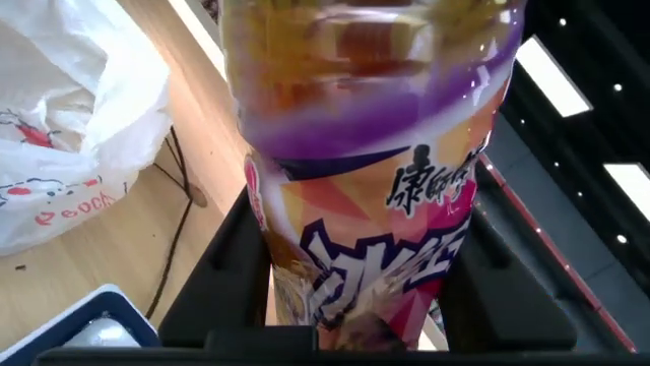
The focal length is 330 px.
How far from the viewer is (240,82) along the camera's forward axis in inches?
2.55

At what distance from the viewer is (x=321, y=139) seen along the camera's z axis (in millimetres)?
61

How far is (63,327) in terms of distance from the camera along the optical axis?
0.176 metres

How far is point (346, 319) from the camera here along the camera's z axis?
0.085 meters

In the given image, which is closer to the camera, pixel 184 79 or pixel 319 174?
pixel 319 174

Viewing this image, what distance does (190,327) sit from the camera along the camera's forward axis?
0.065 meters

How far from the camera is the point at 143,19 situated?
21.98 inches

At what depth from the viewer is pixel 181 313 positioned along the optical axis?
68mm

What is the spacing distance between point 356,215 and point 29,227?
0.265 metres

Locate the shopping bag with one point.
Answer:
(61, 153)

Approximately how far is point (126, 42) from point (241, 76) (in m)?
0.349

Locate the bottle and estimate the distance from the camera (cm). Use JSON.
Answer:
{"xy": [376, 153], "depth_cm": 6.1}

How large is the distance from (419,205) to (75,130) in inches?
15.94

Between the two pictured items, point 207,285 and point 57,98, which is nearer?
point 207,285

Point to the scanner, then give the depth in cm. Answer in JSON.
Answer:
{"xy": [82, 330], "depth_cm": 18.3}

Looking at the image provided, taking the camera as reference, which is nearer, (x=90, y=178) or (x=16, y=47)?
(x=90, y=178)

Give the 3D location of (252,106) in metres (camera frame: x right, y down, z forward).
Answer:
(-0.014, -0.015, 0.065)

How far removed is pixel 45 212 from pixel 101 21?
0.699 ft

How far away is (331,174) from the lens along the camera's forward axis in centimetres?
6.5

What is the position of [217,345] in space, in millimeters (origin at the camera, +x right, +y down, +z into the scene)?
(-19, 29, 59)
